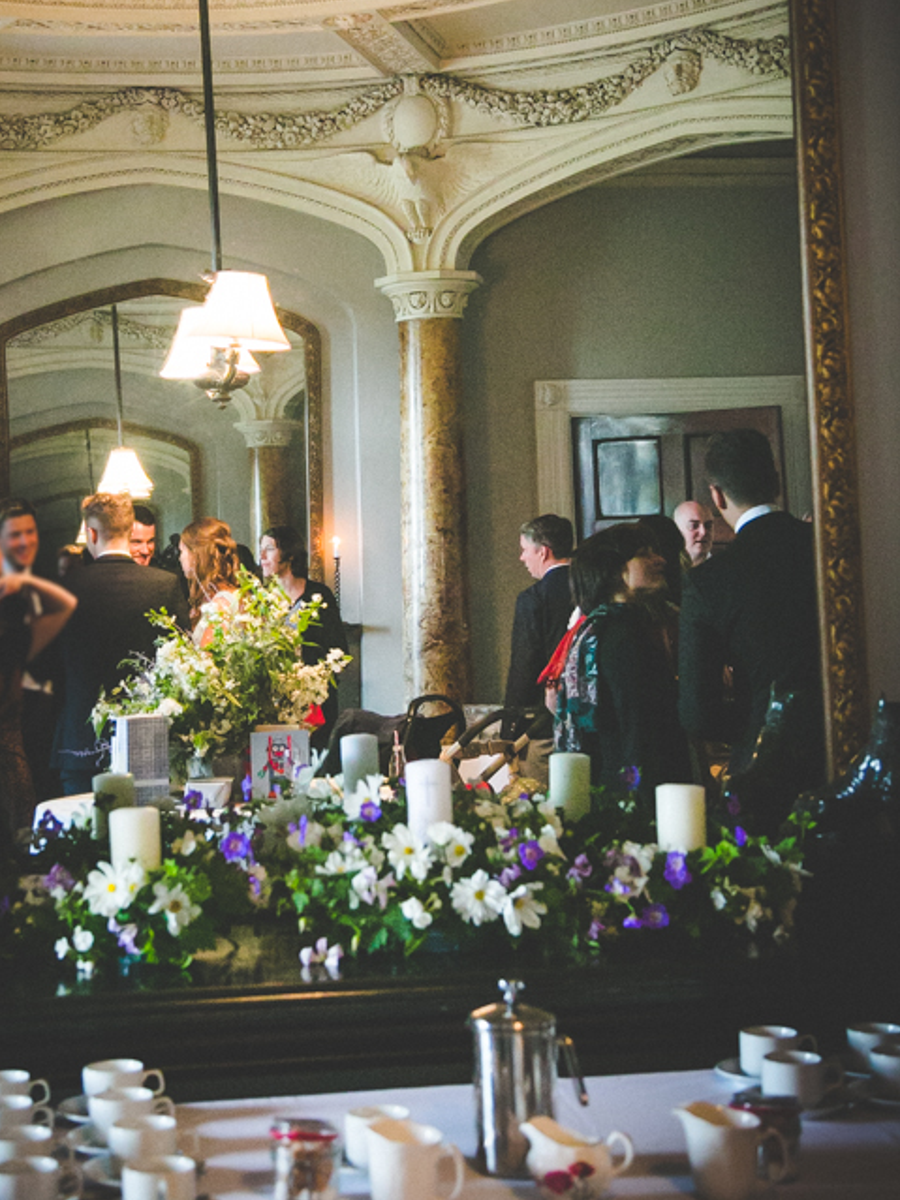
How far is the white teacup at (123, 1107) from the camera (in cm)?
200.2
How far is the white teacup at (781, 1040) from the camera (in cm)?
219.5
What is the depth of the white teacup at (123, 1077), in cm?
210.2
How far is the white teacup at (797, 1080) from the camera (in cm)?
207.4
